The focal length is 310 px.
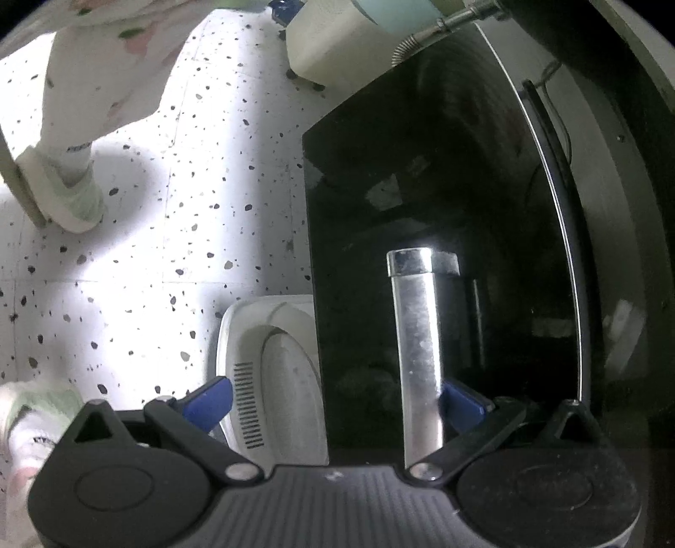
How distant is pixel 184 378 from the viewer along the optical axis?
1.156 ft

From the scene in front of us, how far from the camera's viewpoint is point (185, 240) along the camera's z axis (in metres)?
0.374

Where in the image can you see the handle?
[417, 350]

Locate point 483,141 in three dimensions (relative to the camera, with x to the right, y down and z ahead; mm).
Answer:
(74, -84, 130)

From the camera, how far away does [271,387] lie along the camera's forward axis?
30.7 cm

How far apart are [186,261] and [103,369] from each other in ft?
0.569

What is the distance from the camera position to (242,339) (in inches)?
12.49

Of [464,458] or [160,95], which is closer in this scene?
[464,458]

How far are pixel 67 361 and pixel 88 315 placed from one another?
60mm

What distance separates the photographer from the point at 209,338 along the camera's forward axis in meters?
0.382

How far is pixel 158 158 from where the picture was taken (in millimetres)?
351

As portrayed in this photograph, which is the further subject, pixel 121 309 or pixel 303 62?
pixel 303 62

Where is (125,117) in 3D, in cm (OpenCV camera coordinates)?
(-18.5, -16.8, 19.1)

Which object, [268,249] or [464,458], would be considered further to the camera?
[268,249]

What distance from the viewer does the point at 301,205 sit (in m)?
0.507

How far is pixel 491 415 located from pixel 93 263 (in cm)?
40.3

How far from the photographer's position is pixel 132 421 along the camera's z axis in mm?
75

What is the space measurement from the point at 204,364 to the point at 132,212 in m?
0.220
